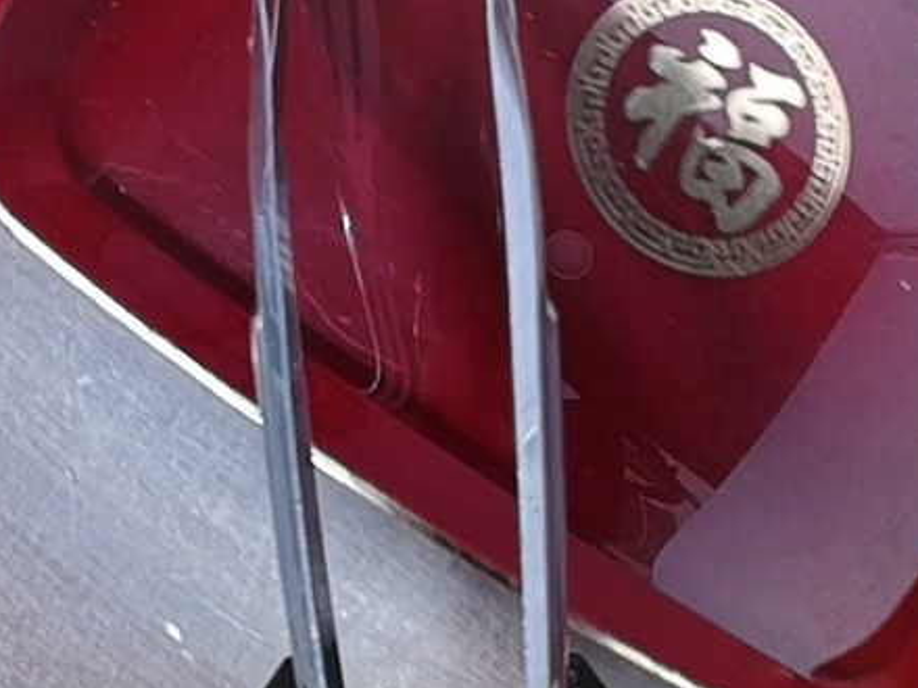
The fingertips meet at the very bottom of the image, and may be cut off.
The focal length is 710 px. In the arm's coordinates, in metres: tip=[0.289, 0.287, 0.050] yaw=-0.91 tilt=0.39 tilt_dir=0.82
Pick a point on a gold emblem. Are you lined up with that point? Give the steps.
Gold emblem: at (697, 78)
Where the gripper would land: (446, 582)
Gap right in the image ≈ 0.048 m
Gap up in the image ≈ 0.094 m
Image right, in the arm's axes = (cos(yaw), sin(yaw)) = (cos(-0.91), sin(-0.91)) = (0.614, -0.790)
Image up, in the arm's axes = (-sin(yaw), cos(yaw)) = (0.790, 0.614)
Move = gap right · image right + gap up · image up = 0.048 · (0.614, -0.790) + 0.094 · (0.790, 0.614) = (0.104, 0.020) m
Goal = tip + move = (0.289, 0.287) + (0.104, 0.020) = (0.393, 0.307) m
Length of the move = √(0.104² + 0.020²) = 0.106 m
Lined up (within 0.02 m)? 0.106 ≥ 0.02, so no
